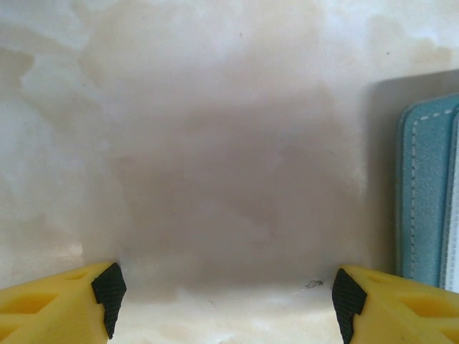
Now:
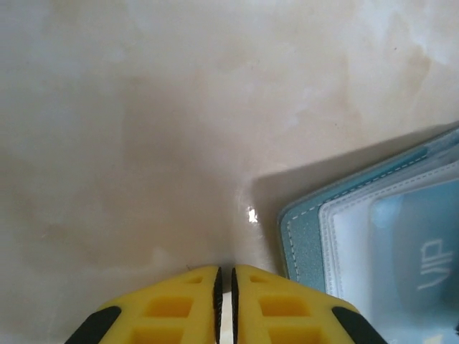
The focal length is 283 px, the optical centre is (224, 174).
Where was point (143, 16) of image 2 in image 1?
[117, 111]
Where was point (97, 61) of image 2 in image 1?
[95, 154]
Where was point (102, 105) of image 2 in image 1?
[108, 184]
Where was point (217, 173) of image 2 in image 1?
[216, 220]
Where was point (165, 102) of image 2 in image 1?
[153, 171]
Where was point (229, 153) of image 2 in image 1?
[222, 202]
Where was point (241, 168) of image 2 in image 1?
[237, 212]
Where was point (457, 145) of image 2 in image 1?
out of view
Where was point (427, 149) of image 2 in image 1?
out of view
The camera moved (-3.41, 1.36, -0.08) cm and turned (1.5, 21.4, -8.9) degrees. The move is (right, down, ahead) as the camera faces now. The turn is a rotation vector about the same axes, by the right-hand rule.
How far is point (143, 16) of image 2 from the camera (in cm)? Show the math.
Match in image 1: (117, 111)
Lens distortion: small
With the camera's turn undone = (117, 111) rotated by (-1.5, -21.4, 8.9) degrees = (-15, 75)
Disparity in x = -15 - 143 = -158 px
Pixels from centre = -15 - 224 = -239 px
Depth = (focal length * move right - pixels from centre * move ahead) / disparity = (283 * (-3.41) - (-239) * (-0.08)) / (-158) = (-965.03 - 19.12) / (-158) = -984.15 / (-158) = 6.2 cm
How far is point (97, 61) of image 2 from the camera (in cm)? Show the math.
Match in image 1: (95, 154)
Lens distortion: small
With the camera's turn undone = (95, 154) rotated by (-1.5, -21.4, 8.9) degrees = (-61, 121)
Disparity in x = -61 - 97 = -158 px
Pixels from centre = -61 - 224 = -285 px
Depth = (focal length * move right - pixels from centre * move ahead) / disparity = (283 * (-3.41) - (-285) * (-0.08)) / (-158) = (-965.03 - 22.8) / (-158) = -987.83 / (-158) = 6.3 cm
